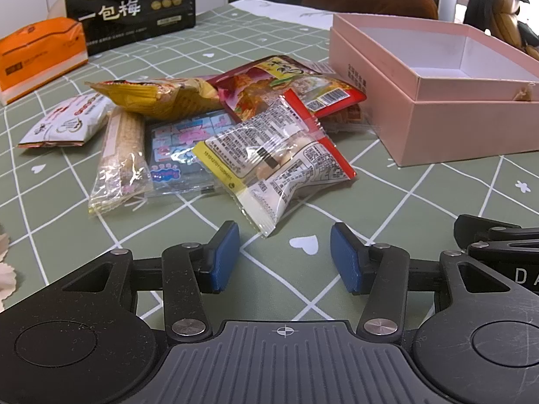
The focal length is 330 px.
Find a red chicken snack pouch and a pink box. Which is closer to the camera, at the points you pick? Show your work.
Red chicken snack pouch: pixel (250, 87), depth ~ 25.2 cm
Pink box: pixel (440, 86), depth ~ 18.7 cm
Comparison: 18.7 < 25.2
Answer: pink box
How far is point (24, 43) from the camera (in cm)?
31.9
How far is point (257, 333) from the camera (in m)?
0.059
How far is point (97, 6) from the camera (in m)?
0.433
